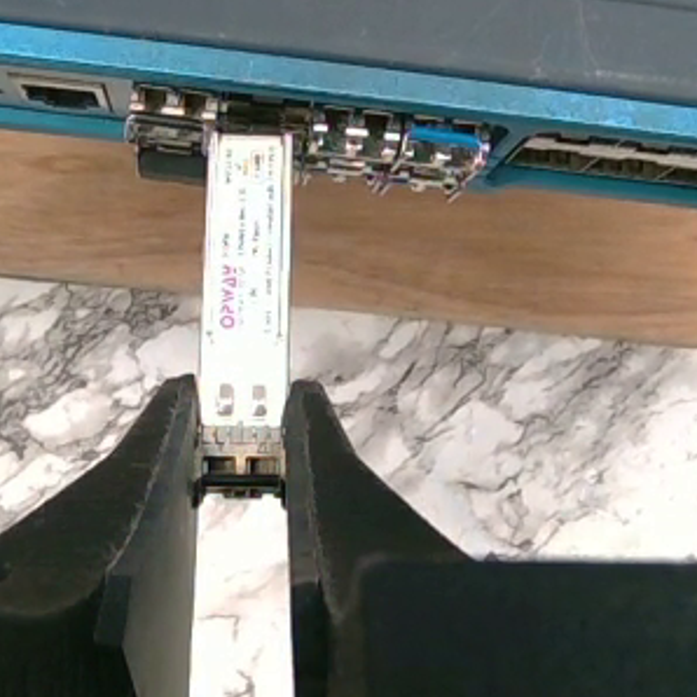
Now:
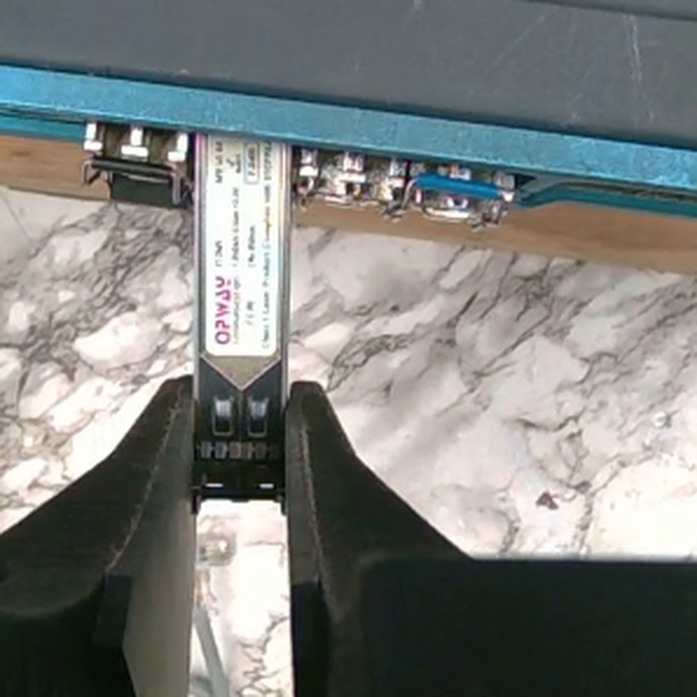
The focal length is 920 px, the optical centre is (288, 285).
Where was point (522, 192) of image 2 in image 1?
[491, 160]
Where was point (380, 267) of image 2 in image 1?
[323, 340]
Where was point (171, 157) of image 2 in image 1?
[204, 117]
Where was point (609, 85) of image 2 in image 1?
[563, 48]
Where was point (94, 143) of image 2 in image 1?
[137, 105]
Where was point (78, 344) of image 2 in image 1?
[28, 422]
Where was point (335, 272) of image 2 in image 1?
hidden
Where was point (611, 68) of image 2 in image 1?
[564, 36]
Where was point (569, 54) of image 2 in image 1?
[531, 25]
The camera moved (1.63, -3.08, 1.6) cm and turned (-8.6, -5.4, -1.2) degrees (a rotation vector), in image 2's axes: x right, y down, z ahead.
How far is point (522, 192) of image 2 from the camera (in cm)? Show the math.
Match in image 1: (491, 160)
Lens distortion: small
Without the rotation = (491, 160) rotated by (8.6, 5.4, 1.2) degrees = (597, 15)
Disparity in y = 15 - 192 = -177 px
Pixels from centre = 15 - 285 = -270 px
Depth = (focal length × move down - pixels from centre × move ahead) / disparity = (920 × (-3.08) - (-270) × 1.6) / (-177) = (-2833.6 - (-432)) / (-177) = -2401.6 / (-177) = 13.6 cm
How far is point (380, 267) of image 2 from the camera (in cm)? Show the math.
Match in image 1: (323, 340)
Lens distortion: small
Without the rotation = (323, 340) rotated by (8.6, 5.4, 1.2) degrees = (411, 203)
Disparity in y = 203 - 267 = -64 px
Pixels from centre = 203 - 285 = -82 px
Depth = (focal length × move down - pixels from centre × move ahead) / disparity = (920 × (-3.08) - (-82) × 1.6) / (-64) = (-2833.6 - (-131.2)) / (-64) = -2702.4 / (-64) = 42.2 cm
